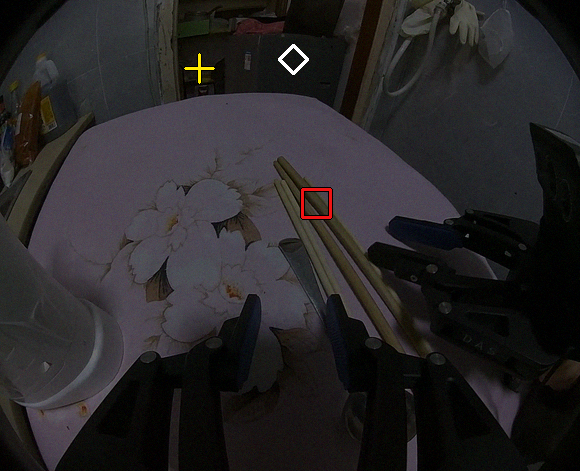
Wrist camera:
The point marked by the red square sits 180 millimeters from the camera.
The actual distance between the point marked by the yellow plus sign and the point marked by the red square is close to 1859 millimeters.
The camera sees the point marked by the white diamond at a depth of 772 millimeters.
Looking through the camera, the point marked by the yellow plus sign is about 1222 millimeters away.
